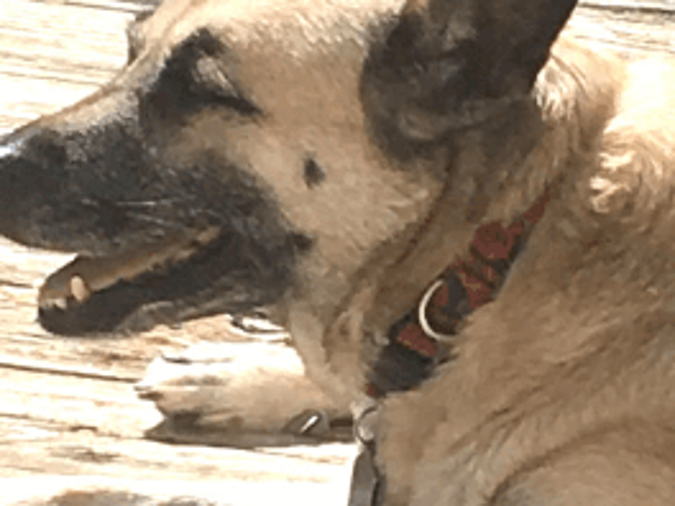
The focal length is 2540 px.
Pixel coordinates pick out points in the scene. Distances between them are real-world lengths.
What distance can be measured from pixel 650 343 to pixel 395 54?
0.45 meters

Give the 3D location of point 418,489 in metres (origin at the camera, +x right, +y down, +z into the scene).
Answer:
(0.09, 0.28, 2.99)

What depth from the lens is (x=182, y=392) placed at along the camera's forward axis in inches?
145

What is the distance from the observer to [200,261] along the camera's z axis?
297 cm

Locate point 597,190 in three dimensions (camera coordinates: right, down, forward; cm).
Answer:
(30, -7, 289)

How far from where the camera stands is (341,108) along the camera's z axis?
2.83 meters

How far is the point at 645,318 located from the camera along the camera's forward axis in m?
2.90

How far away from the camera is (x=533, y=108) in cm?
285

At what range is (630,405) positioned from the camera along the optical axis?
288cm

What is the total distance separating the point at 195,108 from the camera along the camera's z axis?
288cm

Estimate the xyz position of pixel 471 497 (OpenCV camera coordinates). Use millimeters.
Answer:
(155, 283, 2930)

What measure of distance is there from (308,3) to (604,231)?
0.42 m

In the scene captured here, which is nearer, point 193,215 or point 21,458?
point 193,215

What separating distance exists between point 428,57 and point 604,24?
7.28 ft

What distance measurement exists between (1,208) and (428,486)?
593mm

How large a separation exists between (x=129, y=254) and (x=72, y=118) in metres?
0.17

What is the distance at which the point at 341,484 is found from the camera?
340 centimetres

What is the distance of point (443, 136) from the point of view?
111 inches

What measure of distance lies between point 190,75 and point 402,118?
0.25 m

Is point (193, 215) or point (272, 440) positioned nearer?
point (193, 215)

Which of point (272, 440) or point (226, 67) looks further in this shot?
point (272, 440)
